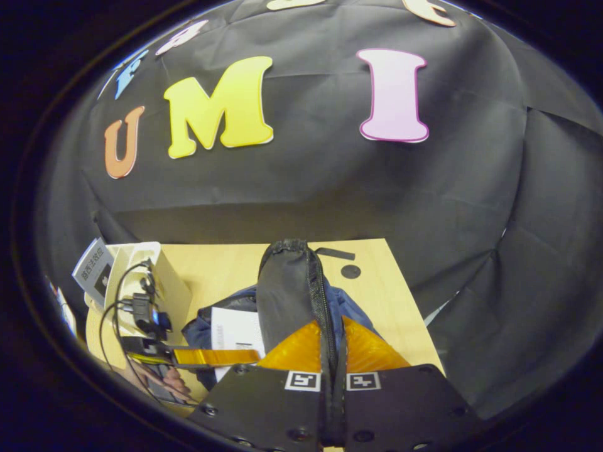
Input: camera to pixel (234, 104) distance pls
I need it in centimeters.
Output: Approx. 44.3 cm.
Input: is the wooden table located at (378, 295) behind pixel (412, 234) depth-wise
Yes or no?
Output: No.
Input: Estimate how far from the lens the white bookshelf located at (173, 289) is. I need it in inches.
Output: Approx. 17.3 in.
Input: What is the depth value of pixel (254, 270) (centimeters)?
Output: Approx. 60.1 cm.
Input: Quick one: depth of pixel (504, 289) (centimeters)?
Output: Approx. 43.4 cm.
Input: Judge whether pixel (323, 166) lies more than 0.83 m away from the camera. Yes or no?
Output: No.
